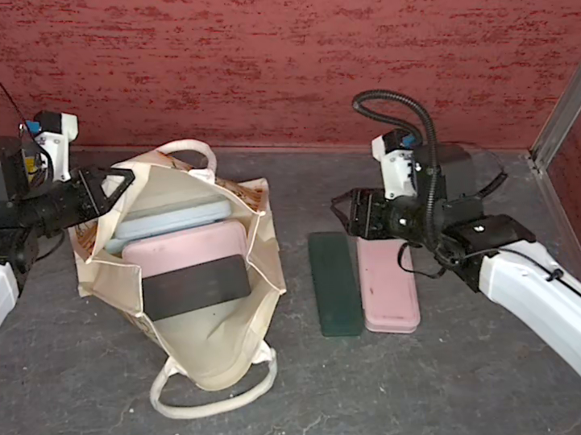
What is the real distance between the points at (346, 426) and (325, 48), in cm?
64.6
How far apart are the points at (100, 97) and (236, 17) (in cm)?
33.1
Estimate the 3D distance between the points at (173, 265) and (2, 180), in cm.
37.5
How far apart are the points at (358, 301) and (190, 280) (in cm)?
29.0
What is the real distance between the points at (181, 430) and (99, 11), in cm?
70.1
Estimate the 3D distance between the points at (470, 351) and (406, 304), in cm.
12.5
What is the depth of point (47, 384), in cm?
91.2
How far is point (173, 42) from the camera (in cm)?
105.4
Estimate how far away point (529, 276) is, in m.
0.563
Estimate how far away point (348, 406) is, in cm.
89.4
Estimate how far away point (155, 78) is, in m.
1.119
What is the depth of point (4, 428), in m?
0.869
